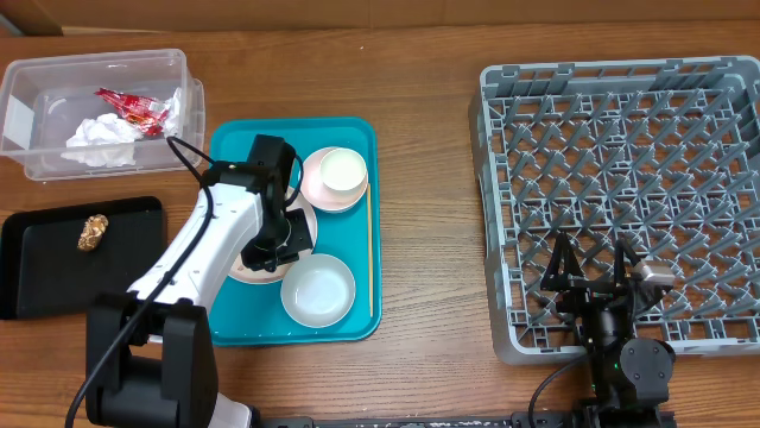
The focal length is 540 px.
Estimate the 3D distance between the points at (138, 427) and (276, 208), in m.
0.274
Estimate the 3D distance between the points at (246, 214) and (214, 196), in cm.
3.8
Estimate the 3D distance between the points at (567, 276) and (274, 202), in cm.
36.9
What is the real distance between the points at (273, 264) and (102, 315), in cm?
35.3
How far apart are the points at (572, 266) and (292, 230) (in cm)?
38.3
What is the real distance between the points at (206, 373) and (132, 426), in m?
0.071
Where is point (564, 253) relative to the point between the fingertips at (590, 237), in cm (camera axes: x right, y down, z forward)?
-5.0, 2.0, -4.1
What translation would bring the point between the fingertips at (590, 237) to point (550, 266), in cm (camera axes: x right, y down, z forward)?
-6.1, 3.9, -1.7
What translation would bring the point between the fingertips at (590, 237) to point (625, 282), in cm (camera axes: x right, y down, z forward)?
4.6, 6.2, -0.3
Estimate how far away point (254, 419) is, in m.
0.696
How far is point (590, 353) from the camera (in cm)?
68.0
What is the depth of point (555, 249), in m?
0.734
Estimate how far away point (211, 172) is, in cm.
60.3
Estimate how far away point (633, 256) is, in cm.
73.1
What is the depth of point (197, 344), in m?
0.435
